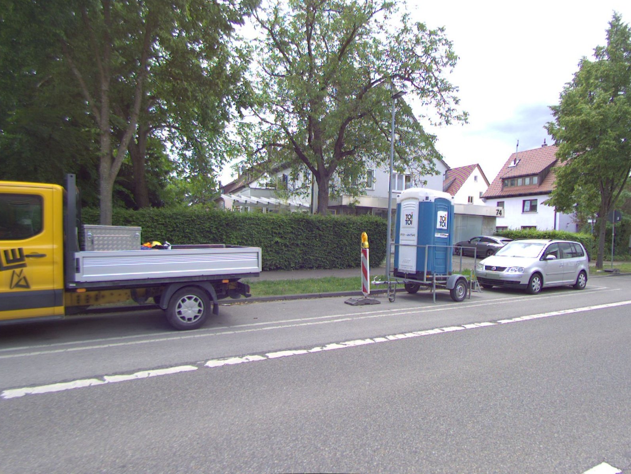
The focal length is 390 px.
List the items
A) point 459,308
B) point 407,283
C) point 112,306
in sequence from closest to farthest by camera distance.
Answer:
point 112,306 < point 459,308 < point 407,283

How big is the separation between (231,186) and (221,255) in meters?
44.3

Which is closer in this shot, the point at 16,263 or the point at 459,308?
the point at 16,263

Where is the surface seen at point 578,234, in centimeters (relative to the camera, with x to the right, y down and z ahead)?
(1786, -18, 2617)

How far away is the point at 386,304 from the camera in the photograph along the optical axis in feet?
29.0

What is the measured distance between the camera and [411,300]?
9.55 meters

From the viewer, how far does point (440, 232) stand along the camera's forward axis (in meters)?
9.90

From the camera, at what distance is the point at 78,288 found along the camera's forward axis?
5.56m

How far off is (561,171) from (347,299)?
17.0m

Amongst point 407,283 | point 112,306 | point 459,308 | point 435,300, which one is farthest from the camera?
point 407,283

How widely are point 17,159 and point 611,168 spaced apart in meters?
23.1

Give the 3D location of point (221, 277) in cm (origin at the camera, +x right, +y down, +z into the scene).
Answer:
(-160, 67, 659)

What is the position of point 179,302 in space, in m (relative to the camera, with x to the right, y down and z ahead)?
(-2.19, 1.02, 6.28)

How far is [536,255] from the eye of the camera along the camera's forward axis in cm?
1166

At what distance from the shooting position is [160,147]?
66.5 ft

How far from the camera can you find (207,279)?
692cm

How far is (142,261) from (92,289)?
98cm

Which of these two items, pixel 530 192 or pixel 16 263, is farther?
pixel 530 192

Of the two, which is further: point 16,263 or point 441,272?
point 441,272

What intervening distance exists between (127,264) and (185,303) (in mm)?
1040

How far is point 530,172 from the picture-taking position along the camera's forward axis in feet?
144

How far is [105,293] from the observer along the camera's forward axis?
20.3ft

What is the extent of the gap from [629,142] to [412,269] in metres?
15.0
